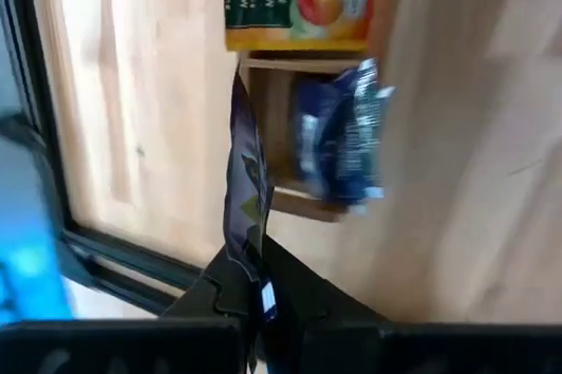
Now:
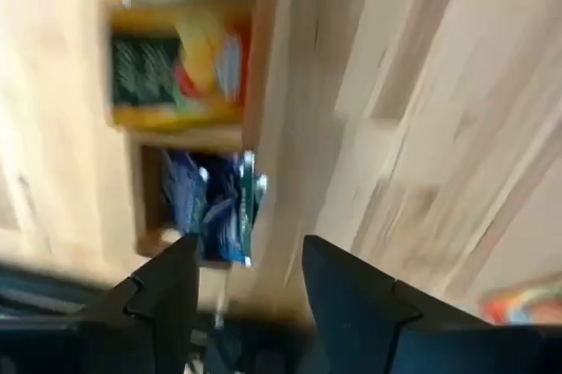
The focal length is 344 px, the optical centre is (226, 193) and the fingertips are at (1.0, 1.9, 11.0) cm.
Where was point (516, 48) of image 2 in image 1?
out of view
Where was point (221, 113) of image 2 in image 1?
[341, 43]
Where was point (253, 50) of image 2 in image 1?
out of view
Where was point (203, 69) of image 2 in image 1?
out of view
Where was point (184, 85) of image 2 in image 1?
[303, 3]
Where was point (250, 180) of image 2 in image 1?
[372, 92]
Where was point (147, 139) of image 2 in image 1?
[260, 63]
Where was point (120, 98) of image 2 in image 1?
[233, 23]
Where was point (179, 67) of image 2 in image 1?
out of view
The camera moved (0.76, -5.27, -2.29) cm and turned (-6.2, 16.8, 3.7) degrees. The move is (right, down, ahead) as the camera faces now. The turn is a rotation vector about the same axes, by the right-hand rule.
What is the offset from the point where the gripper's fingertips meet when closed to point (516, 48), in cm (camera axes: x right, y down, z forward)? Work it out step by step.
Same point in image 1: out of view, so can't triangulate
Estimated depth ≈ 19.1 cm
Right of the camera ≈ 16.4 cm
Down from the camera ≈ -8.2 cm
From the fingertips = (right, down, depth) - fingertips = (16.4, -8.2, 19.1) - (1.0, 1.9, 11.0) = (15.4, -10.1, 8.1) cm
Between the fingers? no
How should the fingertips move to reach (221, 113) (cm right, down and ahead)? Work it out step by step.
Same point in image 1: (341, 43)
Lens distortion: small
With the camera's turn undone = (341, 43) rotated by (6.2, -16.8, -3.7) degrees = (228, 1)
Parallax in y = 1 - 113 = -112 px
Pixels from centre = 1 - 193 = -192 px
Depth = (focal length × move down - pixels from centre × move ahead) / parallax = (344 × (-5.27) - (-192) × (-2.29)) / (-112) = (-1812.88 - 439.68) / (-112) = -2252.56 / (-112) = 20.1 cm
Right of the camera = (x - centre x) × depth / focal length = (221 - 226) × 20.1 / 344 = -0.3 cm
Down from the camera = (y - centre y) × depth / focal length = (113 - 193) × 20.1 / 344 = -4.7 cm
From the fingertips = (right, down, depth) - fingertips = (-0.3, -4.7, 20.1) - (1.0, 1.9, 11.0) = (-1.3, -6.6, 9.1) cm
Between the fingers? no
